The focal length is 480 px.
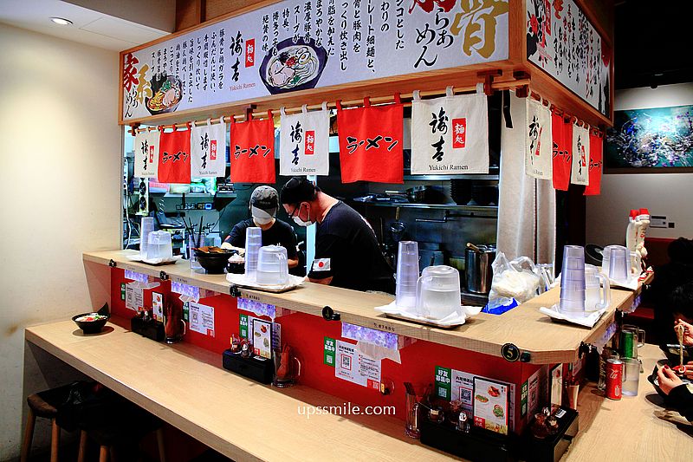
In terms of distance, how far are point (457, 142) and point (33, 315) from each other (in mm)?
3445

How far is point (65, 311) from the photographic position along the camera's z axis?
12.8ft

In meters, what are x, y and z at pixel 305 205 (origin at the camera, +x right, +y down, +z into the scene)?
(-0.34, -0.21, 3.89)

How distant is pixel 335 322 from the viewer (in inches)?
97.2

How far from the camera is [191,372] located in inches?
111

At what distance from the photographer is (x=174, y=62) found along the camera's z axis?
3697 millimetres

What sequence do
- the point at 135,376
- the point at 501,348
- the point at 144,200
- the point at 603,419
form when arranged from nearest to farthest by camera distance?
the point at 501,348
the point at 603,419
the point at 135,376
the point at 144,200

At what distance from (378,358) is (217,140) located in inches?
82.0

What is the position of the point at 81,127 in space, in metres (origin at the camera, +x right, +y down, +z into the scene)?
(-2.17, -0.85, 3.92)

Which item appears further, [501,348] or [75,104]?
[75,104]

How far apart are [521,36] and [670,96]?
4.75 metres

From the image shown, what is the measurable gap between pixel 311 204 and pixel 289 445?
7.22 ft

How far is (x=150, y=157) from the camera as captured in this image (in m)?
4.10

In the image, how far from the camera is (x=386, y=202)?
577cm

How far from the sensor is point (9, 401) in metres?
3.55

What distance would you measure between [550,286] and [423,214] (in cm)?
295

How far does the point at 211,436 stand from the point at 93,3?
2868 mm

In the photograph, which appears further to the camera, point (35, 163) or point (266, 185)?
point (266, 185)

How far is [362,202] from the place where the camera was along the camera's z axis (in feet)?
19.4

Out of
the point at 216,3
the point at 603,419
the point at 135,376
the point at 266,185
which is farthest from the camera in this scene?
the point at 266,185

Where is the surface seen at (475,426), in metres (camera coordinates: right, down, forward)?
(0.51, 0.78, 1.90)

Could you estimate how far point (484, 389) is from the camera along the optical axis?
6.19ft

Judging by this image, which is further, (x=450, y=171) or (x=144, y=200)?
(x=144, y=200)
